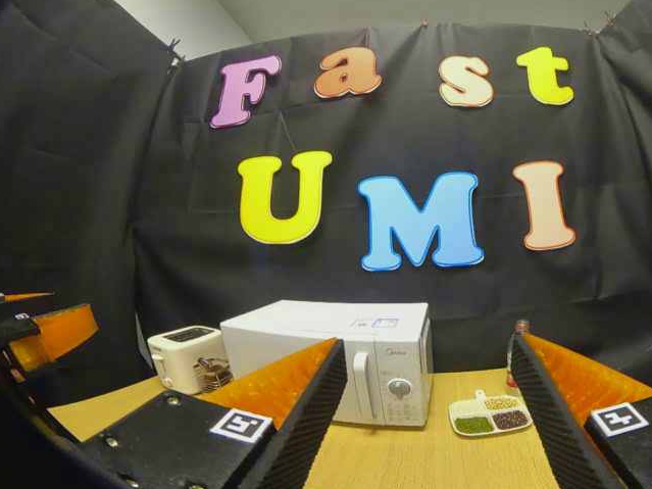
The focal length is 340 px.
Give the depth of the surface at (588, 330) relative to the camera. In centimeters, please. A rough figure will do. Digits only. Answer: 68
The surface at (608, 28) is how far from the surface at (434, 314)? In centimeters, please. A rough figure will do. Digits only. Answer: 130
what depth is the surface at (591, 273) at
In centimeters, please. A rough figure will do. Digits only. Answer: 70
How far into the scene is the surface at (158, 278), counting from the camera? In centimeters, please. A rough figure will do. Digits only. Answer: 110
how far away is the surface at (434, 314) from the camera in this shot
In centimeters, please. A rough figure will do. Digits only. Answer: 86
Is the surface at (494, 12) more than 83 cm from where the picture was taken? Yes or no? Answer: Yes.
